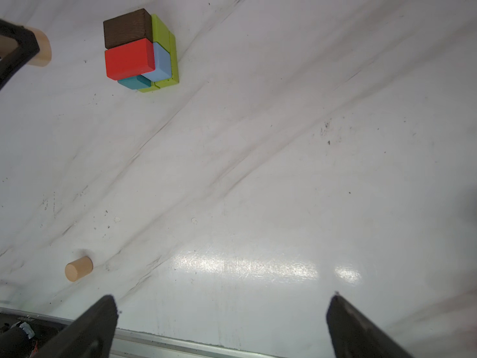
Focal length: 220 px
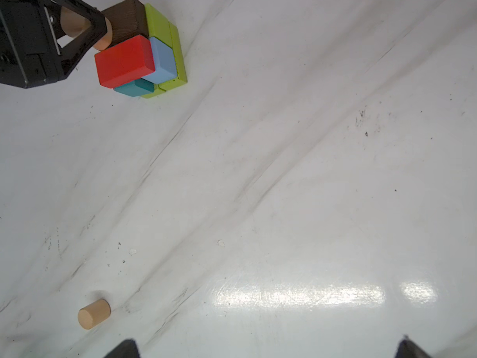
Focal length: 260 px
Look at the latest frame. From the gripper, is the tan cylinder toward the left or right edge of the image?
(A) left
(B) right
(A)
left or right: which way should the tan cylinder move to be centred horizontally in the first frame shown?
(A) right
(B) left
(A)
